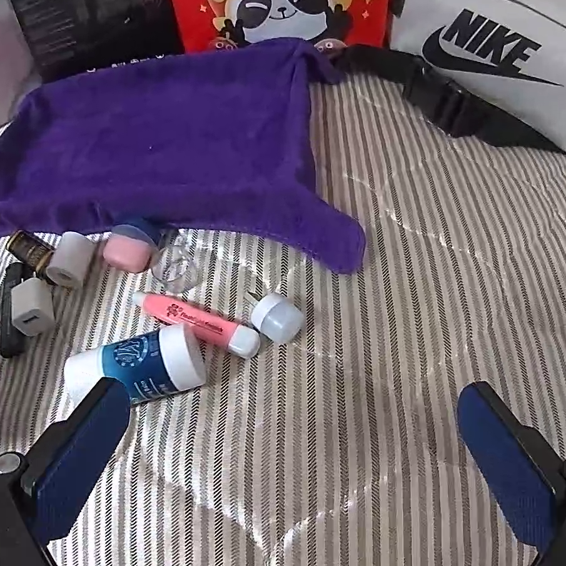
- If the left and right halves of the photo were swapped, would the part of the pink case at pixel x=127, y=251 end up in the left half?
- No
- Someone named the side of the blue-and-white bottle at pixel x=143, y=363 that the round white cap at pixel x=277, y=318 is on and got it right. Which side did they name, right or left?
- Right
